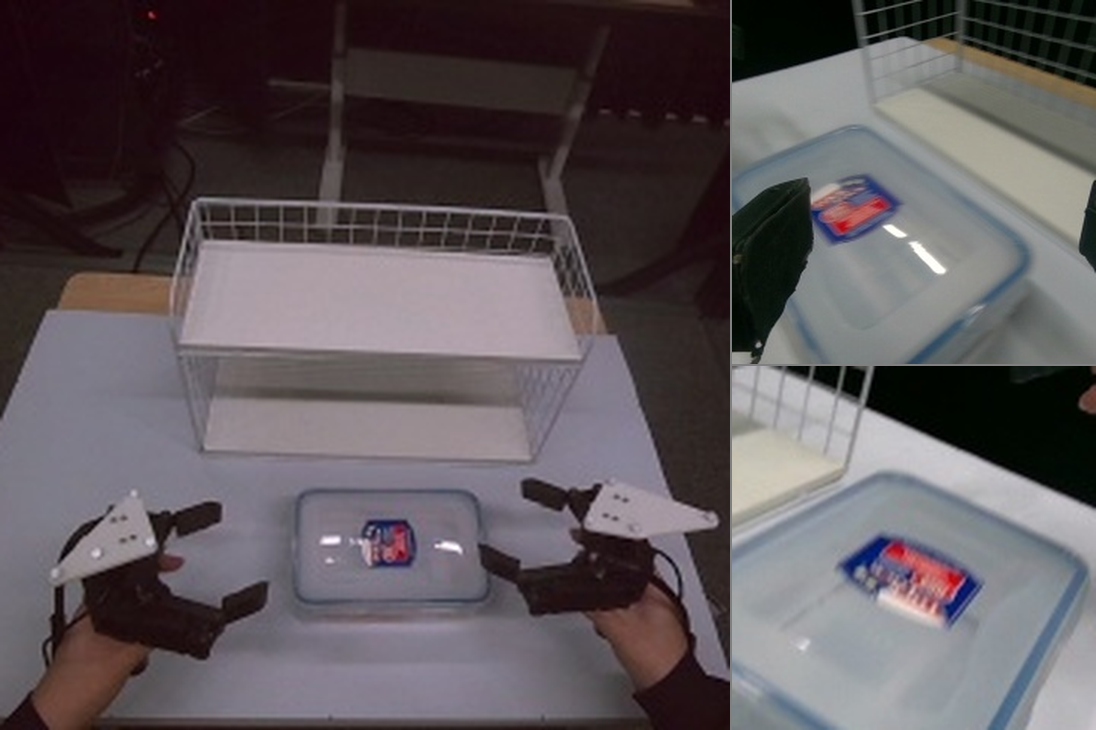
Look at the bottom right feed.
the spot at [975, 648] camera range:
225 mm
the box at pixel [866, 639] camera range:
210 mm
the spot at [799, 517] camera range:
268 mm
the spot at [933, 592] camera range:
244 mm
the spot at [1014, 559] camera range:
290 mm
the spot at [949, 672] camera range:
209 mm
the spot at [825, 456] range from camera:
464 mm
